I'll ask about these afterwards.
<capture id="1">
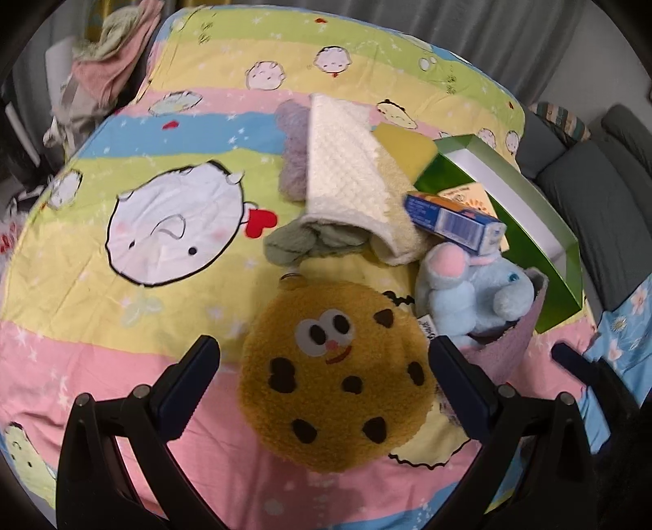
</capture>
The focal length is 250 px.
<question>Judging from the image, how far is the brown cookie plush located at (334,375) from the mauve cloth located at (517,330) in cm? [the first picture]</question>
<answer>13.1 centimetres</answer>
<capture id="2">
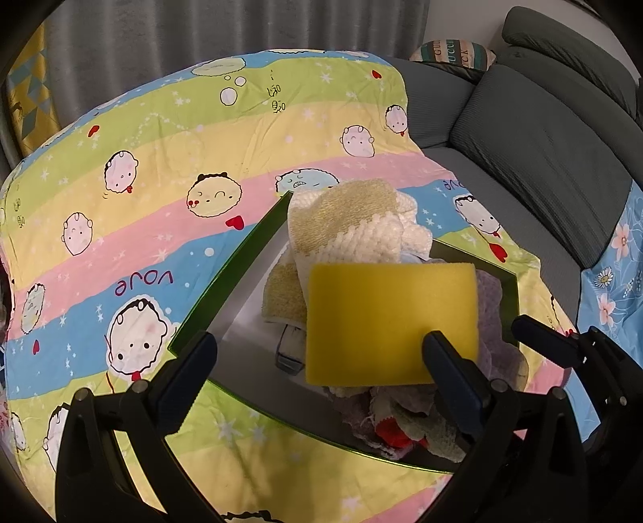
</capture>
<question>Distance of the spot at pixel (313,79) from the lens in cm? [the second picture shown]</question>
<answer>36.4 centimetres</answer>
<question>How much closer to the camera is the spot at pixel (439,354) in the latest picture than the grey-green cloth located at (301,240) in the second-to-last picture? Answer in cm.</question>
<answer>7.6 centimetres</answer>
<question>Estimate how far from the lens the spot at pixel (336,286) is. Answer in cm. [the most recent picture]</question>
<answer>12.1 centimetres</answer>
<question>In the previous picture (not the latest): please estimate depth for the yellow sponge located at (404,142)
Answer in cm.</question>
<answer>23.1 centimetres</answer>
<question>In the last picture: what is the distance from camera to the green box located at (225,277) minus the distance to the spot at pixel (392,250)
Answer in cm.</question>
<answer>4.3 centimetres</answer>
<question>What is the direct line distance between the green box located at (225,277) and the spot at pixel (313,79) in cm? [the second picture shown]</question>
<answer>39.6 centimetres</answer>
